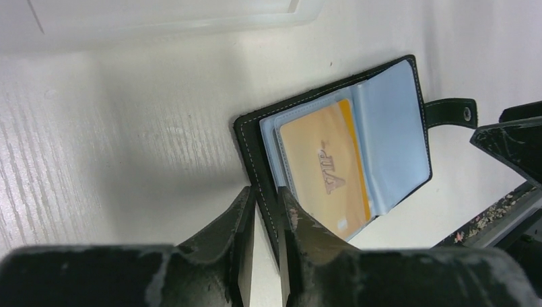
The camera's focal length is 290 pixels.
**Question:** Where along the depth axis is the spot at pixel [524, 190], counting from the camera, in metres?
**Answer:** 0.375

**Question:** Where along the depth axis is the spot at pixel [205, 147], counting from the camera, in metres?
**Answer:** 0.144

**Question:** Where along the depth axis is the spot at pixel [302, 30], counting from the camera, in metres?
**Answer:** 0.168

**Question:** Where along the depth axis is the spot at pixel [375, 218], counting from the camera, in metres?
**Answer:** 0.215

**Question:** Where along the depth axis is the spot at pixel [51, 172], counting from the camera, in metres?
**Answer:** 0.113

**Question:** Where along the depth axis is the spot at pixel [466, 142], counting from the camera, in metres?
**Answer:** 0.278

